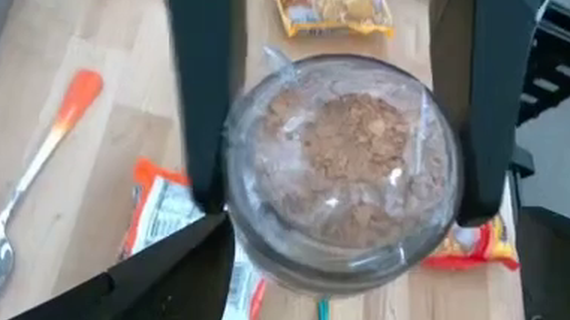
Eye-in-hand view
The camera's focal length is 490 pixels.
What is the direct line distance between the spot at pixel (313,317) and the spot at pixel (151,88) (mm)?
230
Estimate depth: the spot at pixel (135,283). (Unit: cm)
7.3
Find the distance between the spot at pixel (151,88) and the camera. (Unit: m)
0.416
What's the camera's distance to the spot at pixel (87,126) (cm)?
38.4
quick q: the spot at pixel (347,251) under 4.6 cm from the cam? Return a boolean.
False
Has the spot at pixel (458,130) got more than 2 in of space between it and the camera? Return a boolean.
True
